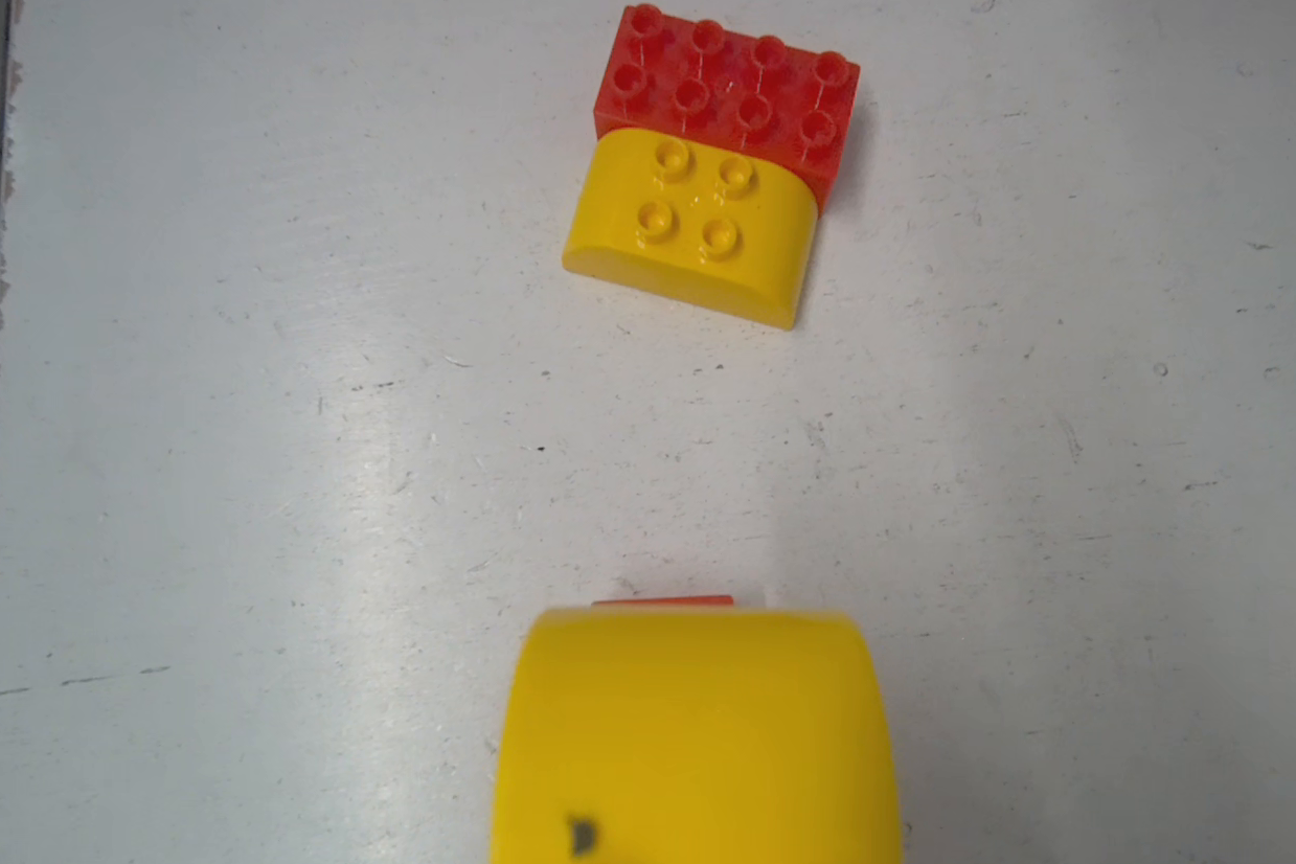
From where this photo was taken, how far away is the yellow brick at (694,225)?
17.2 centimetres
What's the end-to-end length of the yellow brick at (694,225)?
5.8 centimetres
